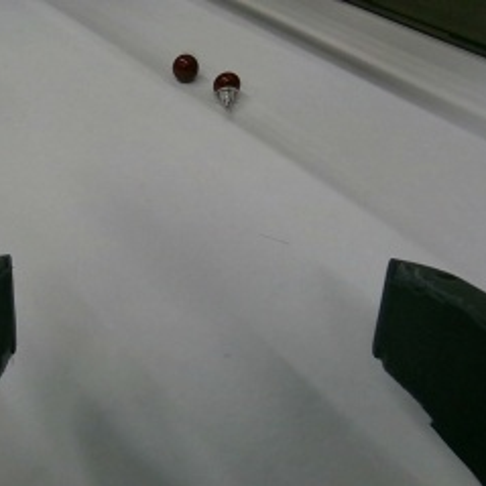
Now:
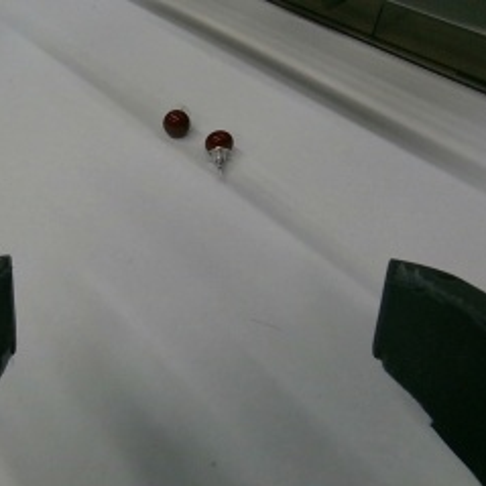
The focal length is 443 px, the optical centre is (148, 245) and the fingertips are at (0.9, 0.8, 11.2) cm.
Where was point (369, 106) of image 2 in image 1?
[367, 61]
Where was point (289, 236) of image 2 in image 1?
[296, 168]
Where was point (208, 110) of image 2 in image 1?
[214, 58]
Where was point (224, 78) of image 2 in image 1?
[230, 33]
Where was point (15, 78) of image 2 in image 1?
[24, 28]
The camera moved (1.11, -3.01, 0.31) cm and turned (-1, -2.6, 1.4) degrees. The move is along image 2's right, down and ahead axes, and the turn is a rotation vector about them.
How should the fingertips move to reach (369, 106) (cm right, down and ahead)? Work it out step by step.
Same point in image 1: (367, 61)
Lens distortion: small
Corrected for the turn = (367, 61) rotated by (1, 2.6, -1.4) degrees = (390, 42)
Parallax in y = 42 - 106 = -64 px
Pixels from centre = 42 - 245 = -203 px
Depth = (focal length * move down - pixels from centre * move ahead) / parallax = (443 * (-3.01) - (-203) * 0.31) / (-64) = (-1333.43 - (-62.93)) / (-64) = -1270.5 / (-64) = 19.9 cm
Right of the camera = (x - centre x) * depth / focal length = (369 - 148) * 19.9 / 443 = 9.9 cm
Down from the camera = (y - centre y) * depth / focal length = (106 - 245) * 19.9 / 443 = -6.2 cm
Offset = (right, down, depth) - fingertips = (9.9, -6.2, 19.9) - (0.9, 0.8, 11.2) = (9.0, -7.0, 8.7) cm
Between the fingers? no
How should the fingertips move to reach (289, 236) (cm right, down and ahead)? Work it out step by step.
Same point in image 1: (296, 168)
Lens distortion: small
Corrected for the turn = (296, 168) rotated by (1, 2.6, -1.4) degrees = (317, 155)
Parallax in y = 155 - 236 = -81 px
Pixels from centre = 155 - 245 = -90 px
Depth = (focal length * move down - pixels from centre * move ahead) / parallax = (443 * (-3.01) - (-90) * 0.31) / (-81) = (-1333.43 - (-27.9)) / (-81) = -1305.53 / (-81) = 16.1 cm
Right of the camera = (x - centre x) * depth / focal length = (289 - 148) * 16.1 / 443 = 5.1 cm
Down from the camera = (y - centre y) * depth / focal length = (236 - 245) * 16.1 / 443 = -0.3 cm
Offset = (right, down, depth) - fingertips = (5.1, -0.3, 16.1) - (0.9, 0.8, 11.2) = (4.2, -1.1, 4.9) cm
Between the fingers? no
